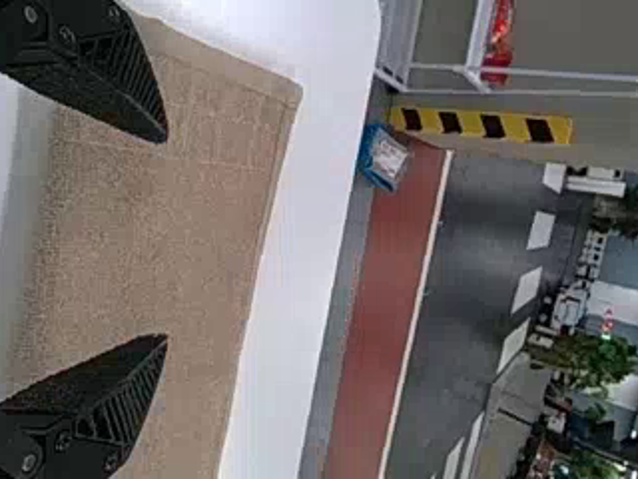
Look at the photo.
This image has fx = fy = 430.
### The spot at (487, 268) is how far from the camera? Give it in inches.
168.2 in

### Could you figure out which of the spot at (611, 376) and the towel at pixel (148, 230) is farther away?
the spot at (611, 376)

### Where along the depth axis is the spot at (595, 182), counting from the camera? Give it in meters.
7.311 m

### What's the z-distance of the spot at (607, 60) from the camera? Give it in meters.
1.532 m

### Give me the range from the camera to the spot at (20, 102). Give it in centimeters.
20.4 cm

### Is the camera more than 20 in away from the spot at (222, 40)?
no

